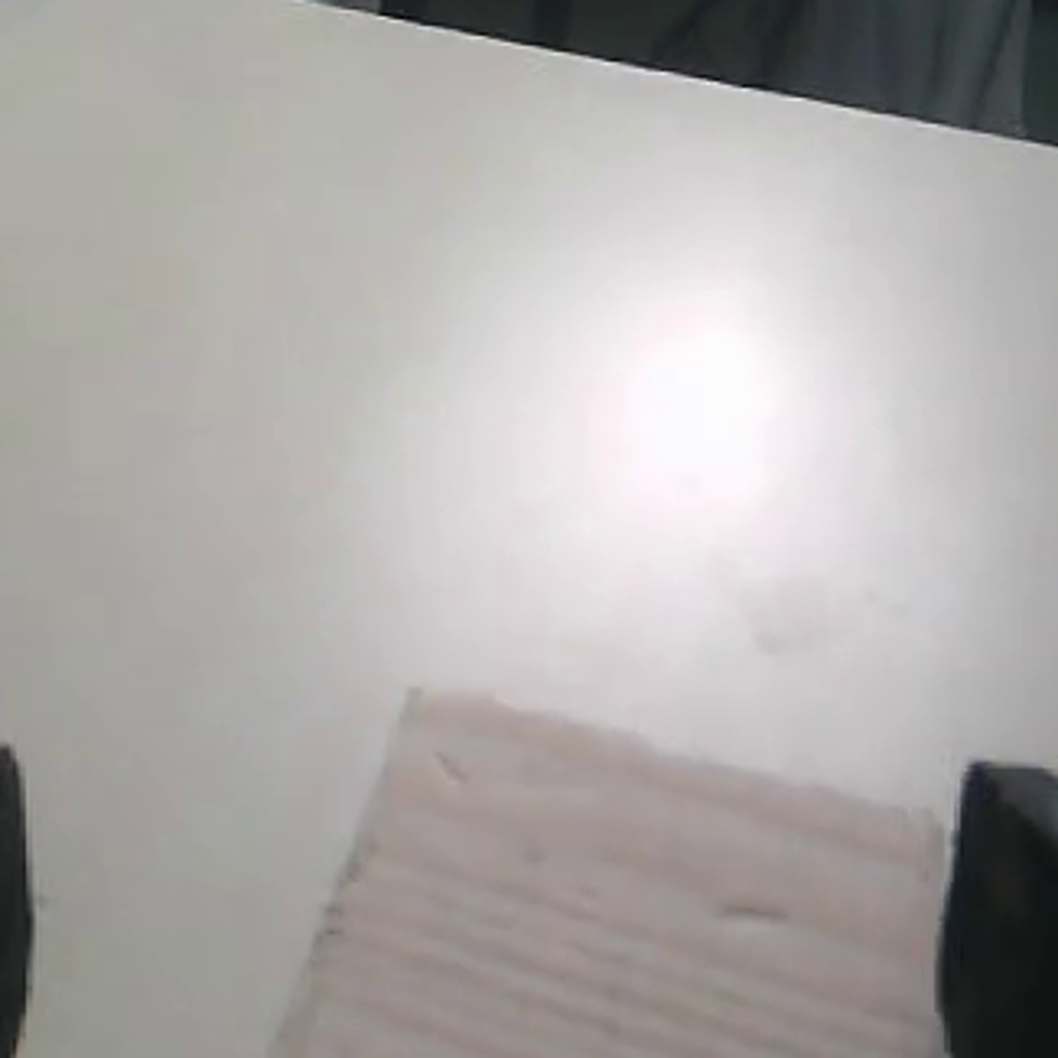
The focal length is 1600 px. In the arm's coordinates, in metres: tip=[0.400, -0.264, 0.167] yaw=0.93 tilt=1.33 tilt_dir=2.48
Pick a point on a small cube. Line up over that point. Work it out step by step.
Small cube: pixel (613, 1040)
Where the gripper would land: (502, 915)
Error right in the picture ≈ 0.008 m
Error up in the picture ≈ -0.010 m
Picture right, in the arm's axes = (cos(yaw), sin(yaw)) = (cos(0.93), sin(0.93)) = (0.598, 0.802)
Picture up, in the arm's axes = (-sin(yaw), cos(yaw)) = (-0.802, 0.598)
Move = error right × picture right + error up × picture up = 0.008 × (0.598, 0.802) + (-0.010) × (-0.802, 0.598) = (0.013, 0.000) m
Target = tip + move = (0.400, -0.264) + (0.013, 0.000) = (0.413, -0.264) m
Distance to move = √(0.013² + 0.000²) = 0.013 m
Lined up before the move (within 0.02 m)? 0.013 < 0.02, so yes
